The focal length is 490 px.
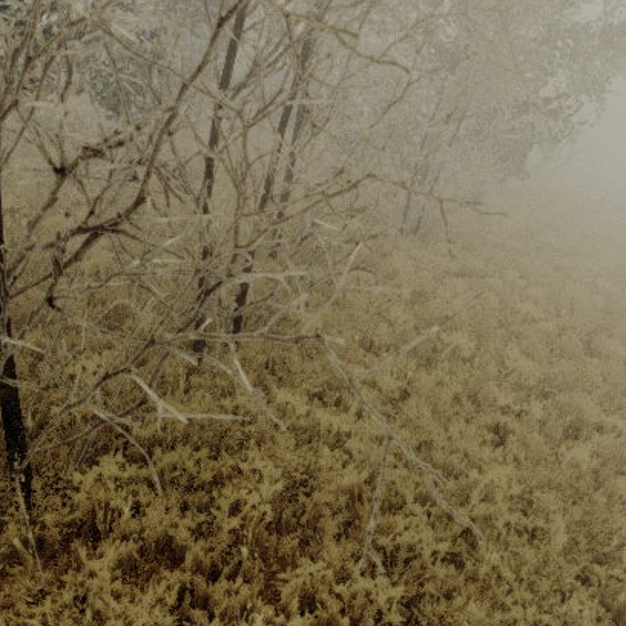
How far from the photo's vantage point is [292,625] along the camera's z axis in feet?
13.4

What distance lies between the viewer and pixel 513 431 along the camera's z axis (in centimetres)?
662

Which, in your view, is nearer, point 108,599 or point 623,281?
point 108,599

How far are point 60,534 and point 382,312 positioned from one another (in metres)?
6.19

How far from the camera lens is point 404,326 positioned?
7.97 metres

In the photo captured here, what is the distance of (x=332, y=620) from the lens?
413 cm

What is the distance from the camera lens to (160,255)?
916 centimetres

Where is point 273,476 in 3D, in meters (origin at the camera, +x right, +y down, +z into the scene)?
(-0.35, 1.63, 5.05)

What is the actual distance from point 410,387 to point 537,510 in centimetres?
233

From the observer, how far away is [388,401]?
22.9ft

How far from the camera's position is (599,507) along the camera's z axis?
5.04 m

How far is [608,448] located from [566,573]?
2.09 metres

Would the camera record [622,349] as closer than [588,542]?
No

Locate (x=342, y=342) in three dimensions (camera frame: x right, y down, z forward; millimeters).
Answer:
(132, 117, 1941)

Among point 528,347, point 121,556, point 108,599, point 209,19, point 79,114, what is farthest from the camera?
point 79,114

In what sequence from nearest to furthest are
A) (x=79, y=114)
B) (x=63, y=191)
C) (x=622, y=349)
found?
(x=622, y=349)
(x=63, y=191)
(x=79, y=114)

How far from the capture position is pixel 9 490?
478 cm

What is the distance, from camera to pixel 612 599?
4611 millimetres

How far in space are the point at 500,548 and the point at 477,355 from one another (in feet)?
13.4

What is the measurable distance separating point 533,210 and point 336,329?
50.8 ft

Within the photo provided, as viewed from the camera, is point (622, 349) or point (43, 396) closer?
point (43, 396)

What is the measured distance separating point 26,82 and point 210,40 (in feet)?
18.6

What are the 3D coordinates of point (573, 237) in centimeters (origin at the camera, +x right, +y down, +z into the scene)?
(983, -286, 1723)
